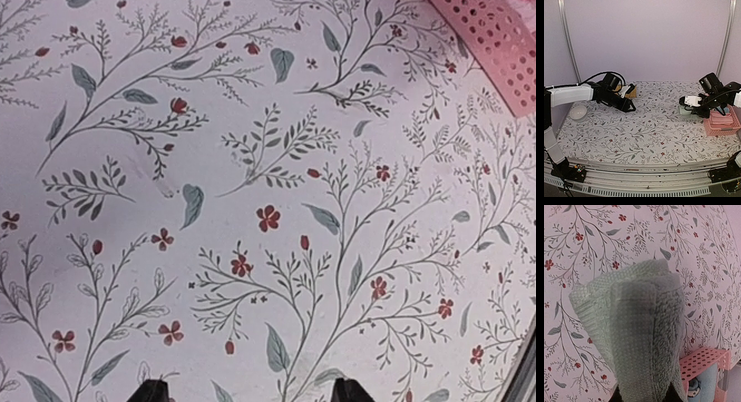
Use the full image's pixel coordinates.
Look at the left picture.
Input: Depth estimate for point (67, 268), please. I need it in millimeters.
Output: 191 millimeters.
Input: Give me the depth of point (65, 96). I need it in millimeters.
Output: 212 millimeters.
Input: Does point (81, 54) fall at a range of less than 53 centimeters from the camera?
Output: Yes.
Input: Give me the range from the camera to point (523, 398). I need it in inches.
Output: 11.8 inches.
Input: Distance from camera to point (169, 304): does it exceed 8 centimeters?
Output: Yes.
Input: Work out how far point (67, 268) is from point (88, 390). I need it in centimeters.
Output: 7.1 centimeters.
